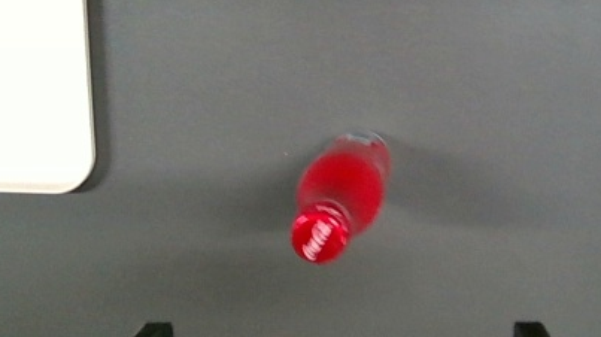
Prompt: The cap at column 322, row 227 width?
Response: roughly 2.8 cm

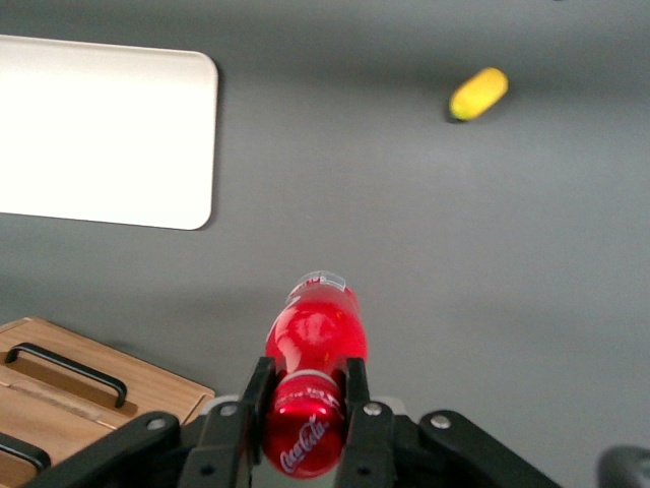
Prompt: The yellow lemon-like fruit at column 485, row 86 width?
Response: roughly 5.0 cm

